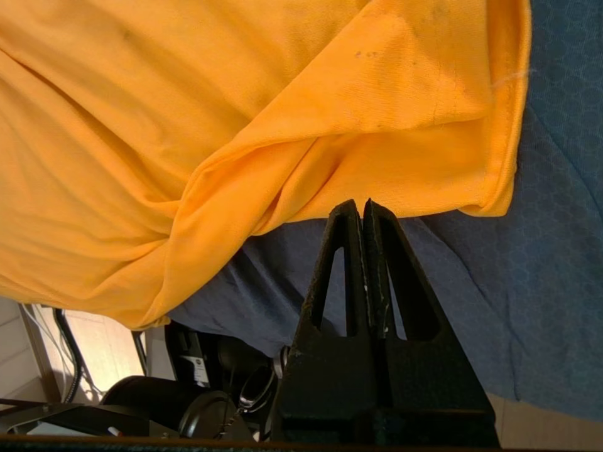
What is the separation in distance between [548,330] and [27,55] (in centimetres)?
34.0

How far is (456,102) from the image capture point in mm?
149

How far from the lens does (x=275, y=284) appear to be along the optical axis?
244 millimetres

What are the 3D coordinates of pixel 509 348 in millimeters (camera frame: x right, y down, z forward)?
(109, 64, 205)

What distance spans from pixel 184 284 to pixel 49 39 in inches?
6.40

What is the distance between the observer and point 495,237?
187mm

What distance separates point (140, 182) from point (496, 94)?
196 millimetres

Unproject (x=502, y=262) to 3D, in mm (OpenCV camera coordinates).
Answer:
(98, 17, 189)

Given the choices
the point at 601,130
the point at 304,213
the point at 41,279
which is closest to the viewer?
the point at 601,130

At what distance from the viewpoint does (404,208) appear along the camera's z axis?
0.184m

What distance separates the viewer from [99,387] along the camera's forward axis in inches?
53.25

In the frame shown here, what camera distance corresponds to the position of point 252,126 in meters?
0.182

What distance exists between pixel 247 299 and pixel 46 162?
6.75 inches

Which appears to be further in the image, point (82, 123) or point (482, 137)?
point (82, 123)

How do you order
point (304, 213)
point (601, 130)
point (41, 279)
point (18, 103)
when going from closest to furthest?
1. point (601, 130)
2. point (304, 213)
3. point (18, 103)
4. point (41, 279)

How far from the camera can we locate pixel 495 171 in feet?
0.520

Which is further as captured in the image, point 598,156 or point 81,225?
point 81,225

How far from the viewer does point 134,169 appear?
9.88 inches

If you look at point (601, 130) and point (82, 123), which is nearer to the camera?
point (601, 130)

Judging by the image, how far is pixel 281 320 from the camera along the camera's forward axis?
0.835ft

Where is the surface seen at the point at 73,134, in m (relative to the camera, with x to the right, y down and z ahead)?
(-0.138, -0.056, 0.255)

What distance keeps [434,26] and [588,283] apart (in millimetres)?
134

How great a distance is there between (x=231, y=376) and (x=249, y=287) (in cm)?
65.0
